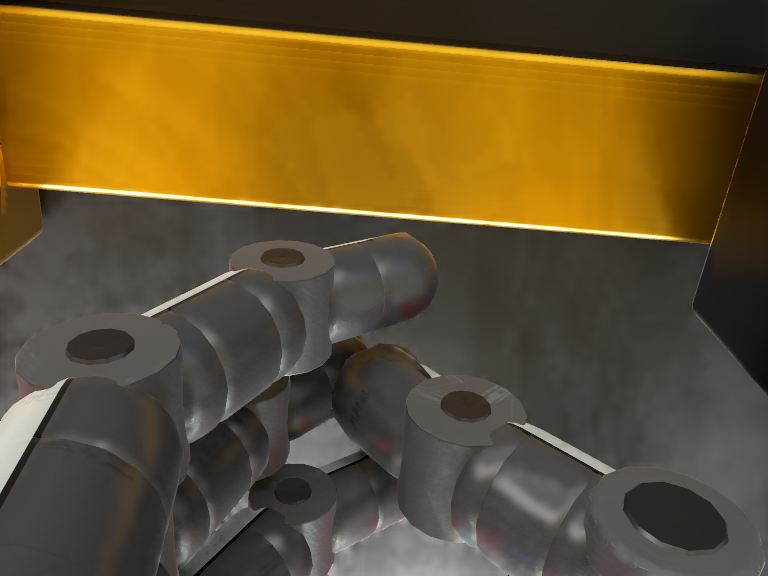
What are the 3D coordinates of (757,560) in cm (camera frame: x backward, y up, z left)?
(-8.2, -3.3, -4.5)

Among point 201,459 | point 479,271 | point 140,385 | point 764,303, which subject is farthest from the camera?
point 479,271

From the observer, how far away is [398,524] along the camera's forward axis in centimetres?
22.6

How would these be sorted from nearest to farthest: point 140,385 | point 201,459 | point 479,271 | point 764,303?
1. point 140,385
2. point 201,459
3. point 764,303
4. point 479,271

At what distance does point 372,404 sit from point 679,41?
11.5 cm

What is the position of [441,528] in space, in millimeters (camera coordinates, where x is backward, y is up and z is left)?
(-108, -38, -9)

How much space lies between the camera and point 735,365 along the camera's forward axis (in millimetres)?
200

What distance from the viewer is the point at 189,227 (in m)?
0.181

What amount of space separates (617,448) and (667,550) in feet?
0.450

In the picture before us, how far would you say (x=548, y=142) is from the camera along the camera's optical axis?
15.4 cm

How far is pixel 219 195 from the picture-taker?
159 millimetres

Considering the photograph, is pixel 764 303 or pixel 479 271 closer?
pixel 764 303

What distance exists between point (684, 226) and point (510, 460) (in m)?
0.092

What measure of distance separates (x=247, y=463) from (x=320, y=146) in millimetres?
77

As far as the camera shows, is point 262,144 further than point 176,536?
Yes

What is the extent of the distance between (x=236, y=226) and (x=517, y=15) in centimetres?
8.7

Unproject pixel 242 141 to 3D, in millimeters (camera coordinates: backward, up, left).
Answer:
(-153, 33, 32)

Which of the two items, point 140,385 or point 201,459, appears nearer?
point 140,385

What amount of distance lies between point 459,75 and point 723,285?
7.6cm

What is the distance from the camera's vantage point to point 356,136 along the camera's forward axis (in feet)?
0.502

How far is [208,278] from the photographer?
188 mm

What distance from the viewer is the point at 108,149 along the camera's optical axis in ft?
0.506

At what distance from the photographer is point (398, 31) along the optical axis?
0.160m
